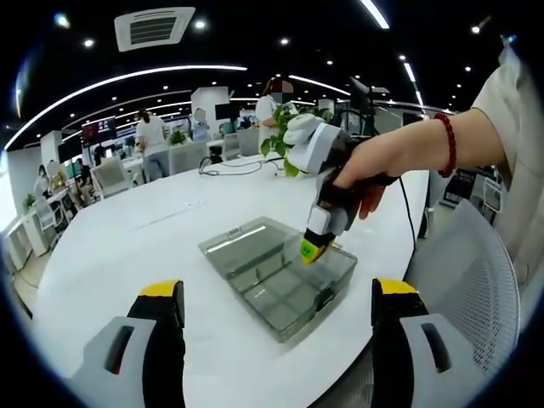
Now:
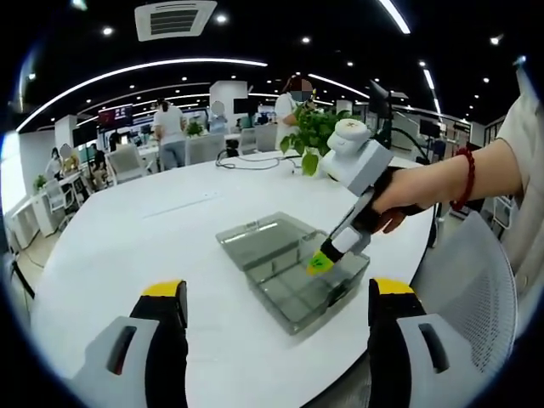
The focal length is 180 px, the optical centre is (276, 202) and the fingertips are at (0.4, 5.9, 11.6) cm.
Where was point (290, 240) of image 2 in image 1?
[273, 245]
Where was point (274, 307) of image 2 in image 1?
[260, 316]
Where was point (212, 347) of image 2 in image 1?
[203, 359]
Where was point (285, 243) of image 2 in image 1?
[268, 248]
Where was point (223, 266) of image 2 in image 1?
[208, 276]
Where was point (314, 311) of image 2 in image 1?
[302, 317]
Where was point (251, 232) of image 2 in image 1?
[234, 239]
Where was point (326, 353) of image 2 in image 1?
[317, 360]
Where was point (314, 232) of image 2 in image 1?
[298, 234]
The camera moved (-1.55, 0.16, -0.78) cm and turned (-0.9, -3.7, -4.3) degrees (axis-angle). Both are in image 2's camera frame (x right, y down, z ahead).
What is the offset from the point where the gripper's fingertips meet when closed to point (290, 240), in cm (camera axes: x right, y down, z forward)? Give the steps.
Same point in image 1: (273, 245)
Lens distortion: small
Corrected for the turn = (273, 245) rotated by (0.9, 3.7, 4.3) degrees = (282, 242)
Parallax in x = 282 − 290 = -8 px, too small to triangulate
Depth ≈ 31.7 cm
Right of the camera = (x − centre x) × depth ÷ focal length = (290 − 276) × 31.7 ÷ 180 = 2.5 cm
Down from the camera = (y − centre y) × depth ÷ focal length = (240 − 202) × 31.7 ÷ 180 = 6.7 cm
From the fingertips = (right, down, depth) − fingertips = (2.5, 6.7, 31.7) − (0.4, 5.9, 11.6) = (2.1, 0.8, 20.1) cm
Between the fingers? no
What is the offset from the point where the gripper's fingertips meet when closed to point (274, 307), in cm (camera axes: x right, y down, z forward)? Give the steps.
Same point in image 1: (260, 316)
Lens distortion: too large to triangulate
Depth ≈ 18.3 cm
Right of the camera ≈ -0.2 cm
Down from the camera ≈ 12.1 cm
From the fingertips = (right, down, depth) − fingertips = (-0.2, 12.1, 18.3) − (0.4, 5.9, 11.6) = (-0.6, 6.2, 6.7) cm
Between the fingers? no
